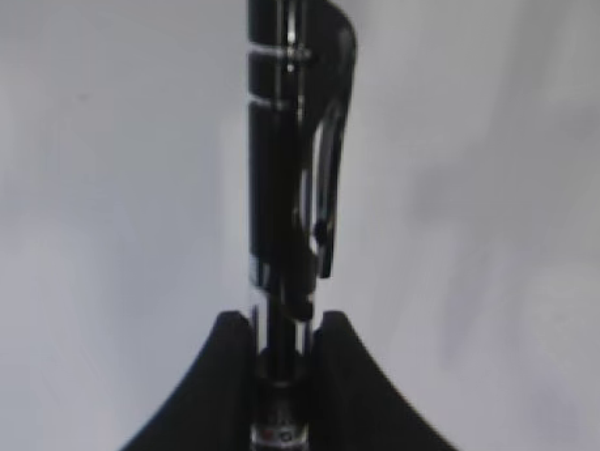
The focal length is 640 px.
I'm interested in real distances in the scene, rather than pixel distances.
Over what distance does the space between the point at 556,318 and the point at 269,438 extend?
0.182 metres

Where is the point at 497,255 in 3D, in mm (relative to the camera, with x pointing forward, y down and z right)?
(256, 12, 77)

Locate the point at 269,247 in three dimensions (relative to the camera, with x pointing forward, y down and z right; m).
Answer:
(0.106, 0.004, -0.005)

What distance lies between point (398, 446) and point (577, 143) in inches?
8.26

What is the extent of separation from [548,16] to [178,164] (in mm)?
151

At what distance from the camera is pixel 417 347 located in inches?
10.09

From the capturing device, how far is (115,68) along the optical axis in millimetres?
229

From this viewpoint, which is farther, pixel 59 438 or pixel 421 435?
pixel 59 438

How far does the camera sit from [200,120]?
235 millimetres

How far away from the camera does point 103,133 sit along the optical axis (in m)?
0.231

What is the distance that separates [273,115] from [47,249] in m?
0.165

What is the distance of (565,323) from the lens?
0.263 metres

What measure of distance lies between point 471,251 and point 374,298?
4.2cm

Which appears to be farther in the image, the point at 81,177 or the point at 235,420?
the point at 81,177

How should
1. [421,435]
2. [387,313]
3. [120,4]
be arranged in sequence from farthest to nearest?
[387,313] → [120,4] → [421,435]

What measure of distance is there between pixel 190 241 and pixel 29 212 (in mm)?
59

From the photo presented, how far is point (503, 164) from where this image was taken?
0.251 m

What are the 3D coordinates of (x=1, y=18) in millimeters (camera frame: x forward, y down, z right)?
(222, -73, -105)

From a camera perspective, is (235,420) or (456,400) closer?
(235,420)

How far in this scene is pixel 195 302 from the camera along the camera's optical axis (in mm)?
243

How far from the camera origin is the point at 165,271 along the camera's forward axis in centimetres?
24.0

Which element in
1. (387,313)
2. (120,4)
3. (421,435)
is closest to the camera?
(421,435)

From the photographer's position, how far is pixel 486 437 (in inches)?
10.38
